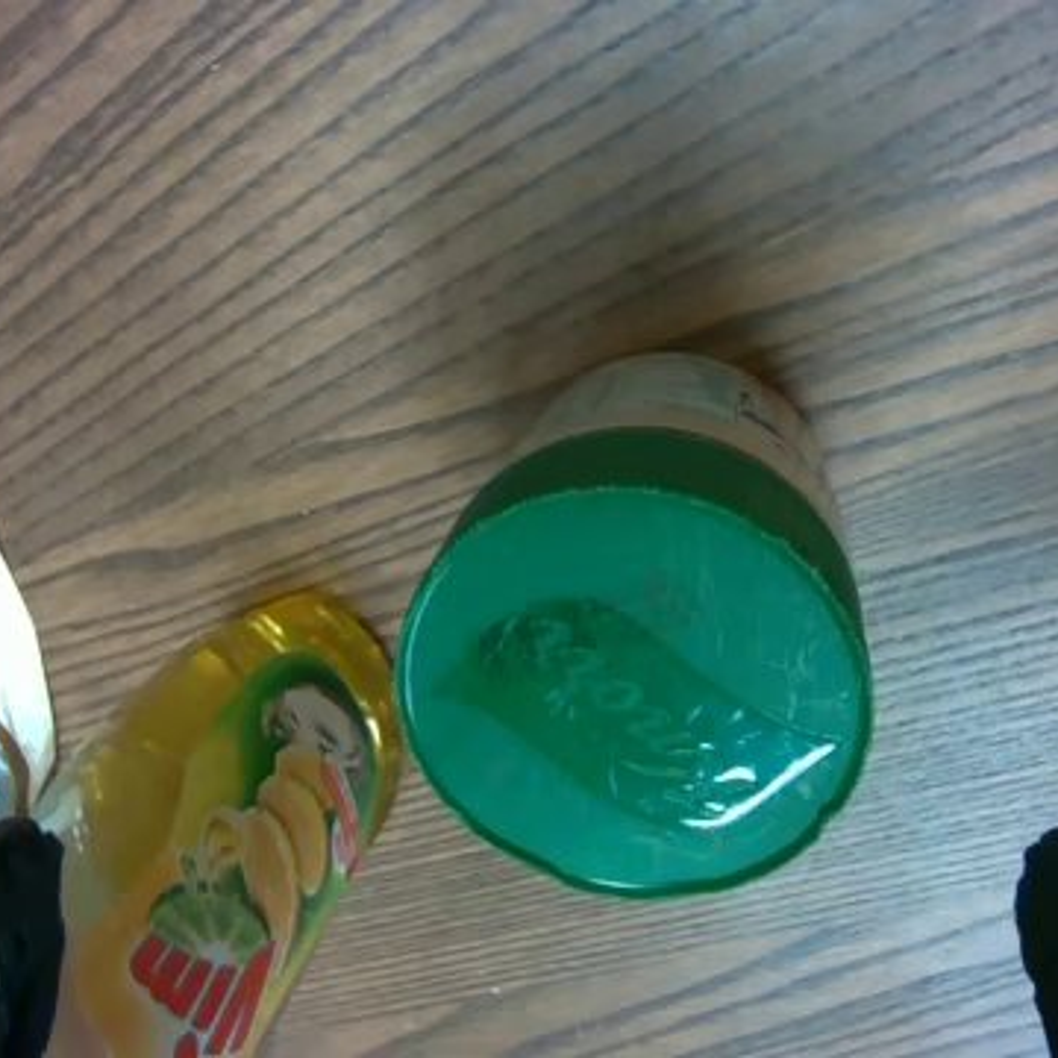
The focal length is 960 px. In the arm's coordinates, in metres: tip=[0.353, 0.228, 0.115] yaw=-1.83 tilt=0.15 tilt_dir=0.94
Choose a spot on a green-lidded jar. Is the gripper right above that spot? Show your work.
Green-lidded jar: pixel (636, 686)
Where the gripper would land: (606, 680)
Gap right in the picture ≈ 0.003 m
Gap up in the picture ≈ 0.000 m
Picture right, in the arm's axes = (cos(yaw), sin(yaw)) = (cos(-1.83), sin(-1.83)) = (-0.256, -0.967)
Picture up, in the arm's axes = (-sin(yaw), cos(yaw)) = (0.967, -0.256)
Move = gap right × picture right + gap up × picture up = 0.003 × (-0.256, -0.967) + 0.000 × (0.967, -0.256) = (-0.001, -0.003) m
Goal = tip + move = (0.353, 0.228) + (-0.001, -0.003) = (0.352, 0.225) m
Distance to move = √((-0.001)² + (-0.003)²) = 0.003 m
Lined up (within 0.02 m)? 0.003 < 0.02, so yes
